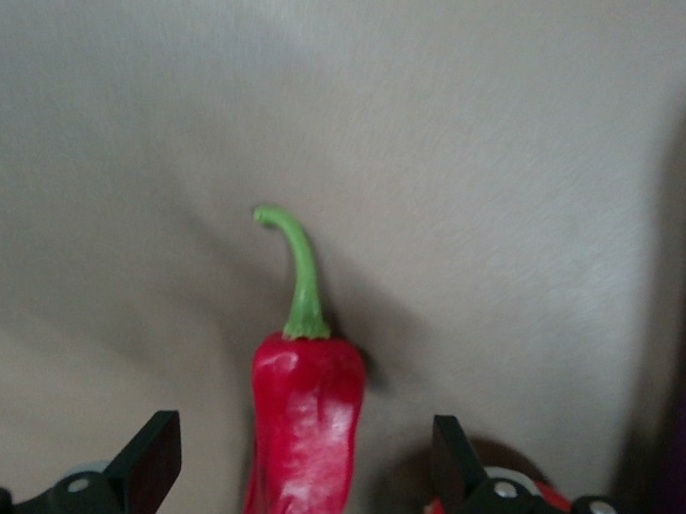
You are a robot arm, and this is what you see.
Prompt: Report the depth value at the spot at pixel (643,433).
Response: 18.0 cm

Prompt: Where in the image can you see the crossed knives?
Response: This photo doesn't show any crossed knives.

